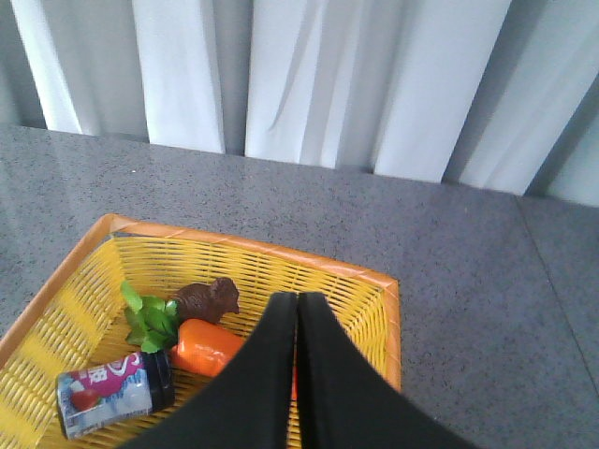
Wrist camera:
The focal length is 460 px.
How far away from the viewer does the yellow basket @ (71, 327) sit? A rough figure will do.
38 cm

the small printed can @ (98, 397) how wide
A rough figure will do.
4 cm

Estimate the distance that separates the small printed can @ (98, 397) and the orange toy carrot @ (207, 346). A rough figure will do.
8 cm

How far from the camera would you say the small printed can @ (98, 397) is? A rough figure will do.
33 cm

